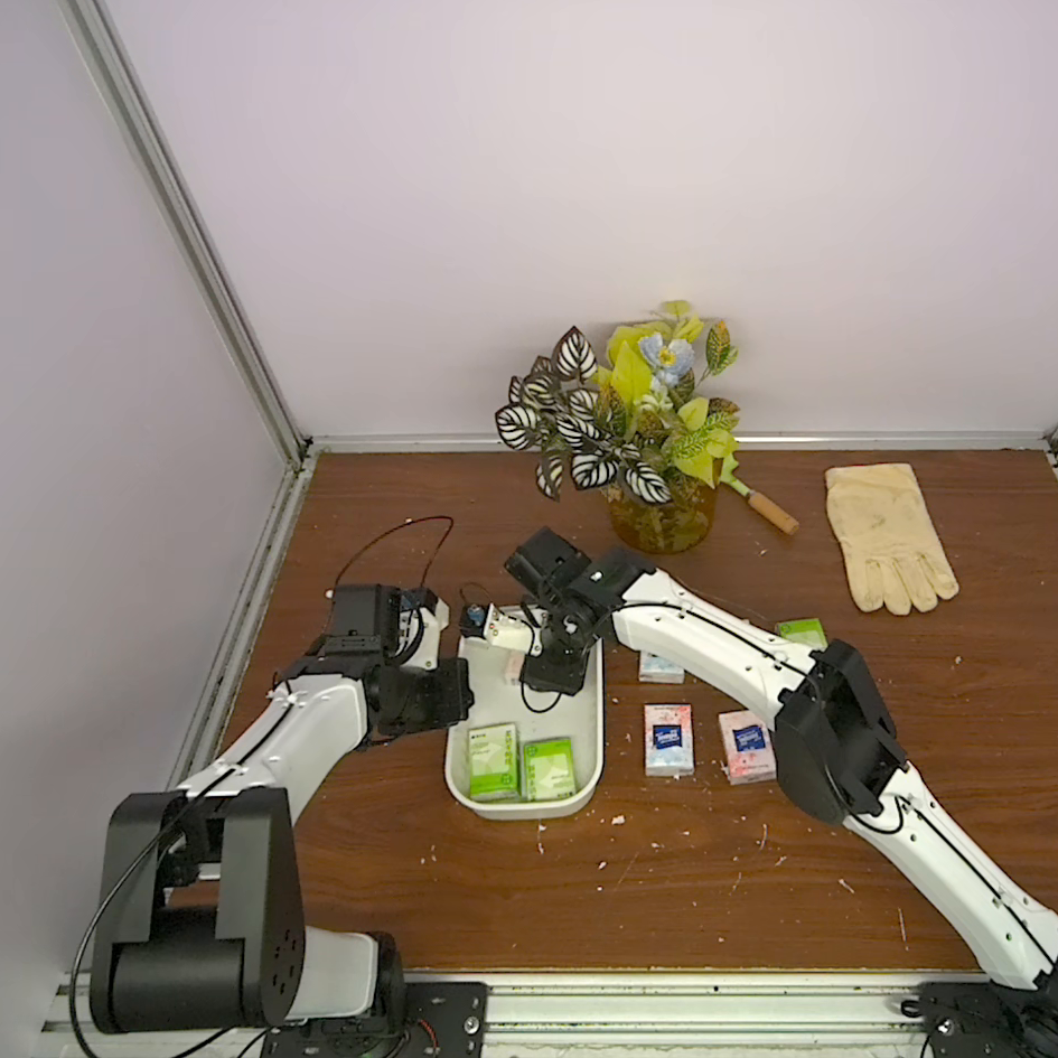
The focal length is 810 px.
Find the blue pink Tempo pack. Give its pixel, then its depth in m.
(668, 724), 0.913 m
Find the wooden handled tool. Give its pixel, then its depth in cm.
(774, 516), 112.8 cm
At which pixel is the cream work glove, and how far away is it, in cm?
(898, 562), 108.1 cm
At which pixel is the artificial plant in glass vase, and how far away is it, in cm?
(637, 421), 94.5 cm
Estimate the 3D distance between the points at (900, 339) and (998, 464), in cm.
26.1
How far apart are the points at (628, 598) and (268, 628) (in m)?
0.571
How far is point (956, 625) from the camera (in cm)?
103.3
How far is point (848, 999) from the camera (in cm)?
78.1
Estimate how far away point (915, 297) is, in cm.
108.1
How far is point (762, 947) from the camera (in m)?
0.798
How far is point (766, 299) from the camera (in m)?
1.079
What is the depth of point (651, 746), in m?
0.899
